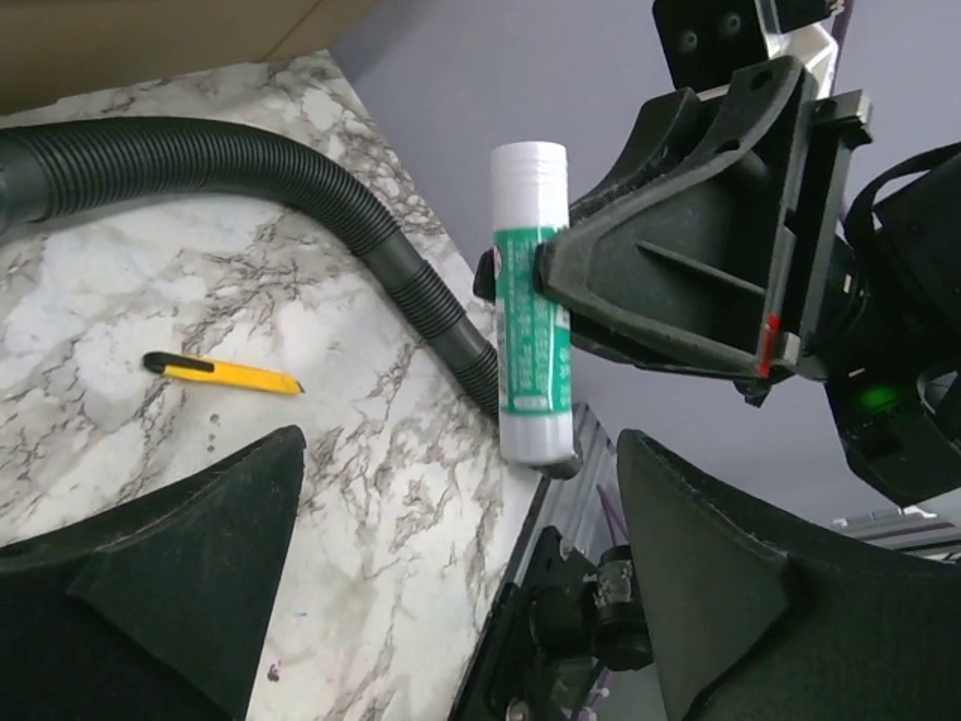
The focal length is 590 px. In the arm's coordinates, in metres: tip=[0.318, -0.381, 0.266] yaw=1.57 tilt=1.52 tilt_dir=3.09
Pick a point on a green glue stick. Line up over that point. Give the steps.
Green glue stick: pixel (529, 171)
Spot straight below the gripper: (75, 603)
Offset right in the image ≈ -0.022 m, ignoring height (the point only appears right of the landing spot because of the viewpoint)
Offset up in the image ≈ 0.052 m
Image right, in the arm's axes = (cos(yaw), sin(yaw)) = (cos(1.57), sin(1.57)) = (0.001, 1.000)
Image up, in the arm's axes = (-sin(yaw), cos(yaw)) = (-1.000, 0.001)
Move = offset right · image right + offset up · image up = -0.022 · (0.001, 1.000) + 0.052 · (-1.000, 0.001) = (-0.052, -0.022) m
Target = tip + move = (0.318, -0.381) + (-0.052, -0.022) = (0.266, -0.403) m
Distance to move = √((-0.052)² + (-0.022)²) = 0.056 m
Lined up to begin with (within 0.02 m)? 0.056 ≥ 0.02, so no
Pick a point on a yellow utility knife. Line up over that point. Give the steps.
Yellow utility knife: pixel (165, 364)
Spot straight below the gripper: (75, 603)
Offset right in the image ≈ -0.005 m, ignoring height (the point only appears right of the landing spot because of the viewpoint)
Offset up in the image ≈ 0.133 m
Image right, in the arm's axes = (cos(yaw), sin(yaw)) = (cos(1.57), sin(1.57)) = (0.001, 1.000)
Image up, in the arm's axes = (-sin(yaw), cos(yaw)) = (-1.000, 0.001)
Move = offset right · image right + offset up · image up = -0.005 · (0.001, 1.000) + 0.133 · (-1.000, 0.001) = (-0.133, -0.005) m
Target = tip + move = (0.318, -0.381) + (-0.133, -0.005) = (0.185, -0.386) m
Distance to move = √((-0.133)² + (-0.005)²) = 0.133 m
Lined up to begin with (within 0.02 m)? 0.133 ≥ 0.02, so no
